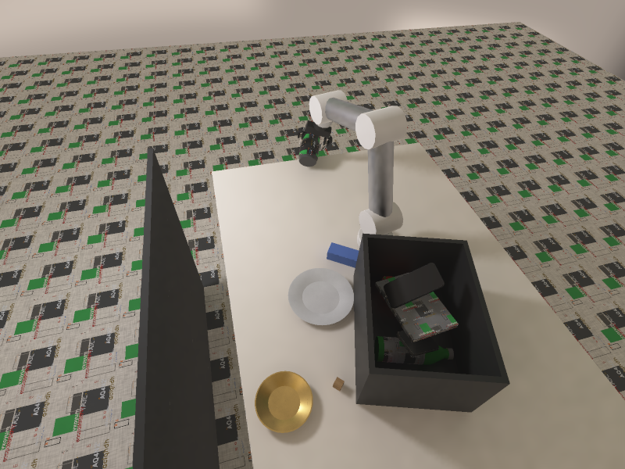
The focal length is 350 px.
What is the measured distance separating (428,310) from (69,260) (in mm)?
2243

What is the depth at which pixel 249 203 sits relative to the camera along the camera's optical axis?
1.40 m

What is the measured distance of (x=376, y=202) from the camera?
1.12 metres

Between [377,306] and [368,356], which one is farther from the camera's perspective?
[377,306]

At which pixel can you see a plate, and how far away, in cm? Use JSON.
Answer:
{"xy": [320, 296], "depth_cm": 112.4}

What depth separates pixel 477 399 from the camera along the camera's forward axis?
0.84m

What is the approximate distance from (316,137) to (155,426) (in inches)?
45.99

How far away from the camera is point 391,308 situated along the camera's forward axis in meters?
0.96

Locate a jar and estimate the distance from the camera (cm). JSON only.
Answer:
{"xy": [309, 150], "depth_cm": 147.3}

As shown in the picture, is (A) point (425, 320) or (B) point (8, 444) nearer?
(A) point (425, 320)

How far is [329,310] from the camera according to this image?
3.583 ft

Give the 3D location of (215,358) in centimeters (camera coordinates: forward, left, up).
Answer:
(185.0, 51.0, -64.9)

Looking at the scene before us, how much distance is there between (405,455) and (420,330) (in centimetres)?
29.5

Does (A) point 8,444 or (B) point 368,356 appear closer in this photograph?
(B) point 368,356

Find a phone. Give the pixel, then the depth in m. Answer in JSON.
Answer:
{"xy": [413, 285], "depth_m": 0.945}

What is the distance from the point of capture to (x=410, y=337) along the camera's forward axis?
35.09 inches

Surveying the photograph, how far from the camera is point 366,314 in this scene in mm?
854

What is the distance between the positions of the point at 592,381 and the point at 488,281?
0.37 m

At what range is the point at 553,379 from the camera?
0.98 meters

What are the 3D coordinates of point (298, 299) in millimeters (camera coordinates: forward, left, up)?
(1107, 45, -205)
